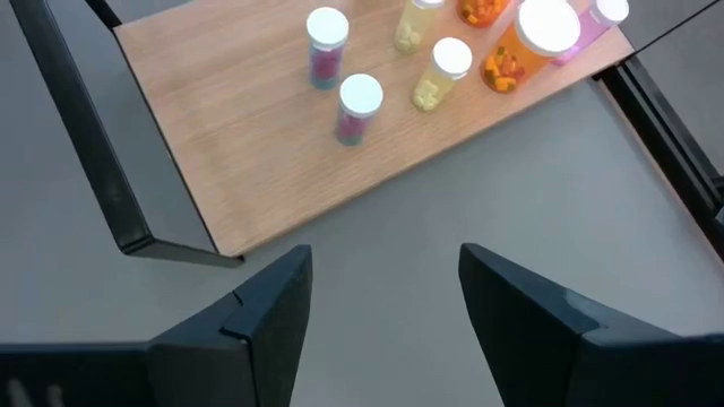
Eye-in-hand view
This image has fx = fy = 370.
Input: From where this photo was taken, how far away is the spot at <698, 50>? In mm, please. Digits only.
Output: 410
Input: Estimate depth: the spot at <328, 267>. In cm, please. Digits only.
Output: 30.4
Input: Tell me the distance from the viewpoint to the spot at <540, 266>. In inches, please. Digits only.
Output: 13.0
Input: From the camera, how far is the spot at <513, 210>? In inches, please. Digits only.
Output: 13.3
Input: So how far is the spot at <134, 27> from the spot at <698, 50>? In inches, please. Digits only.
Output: 22.3
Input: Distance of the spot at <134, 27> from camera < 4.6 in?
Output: No
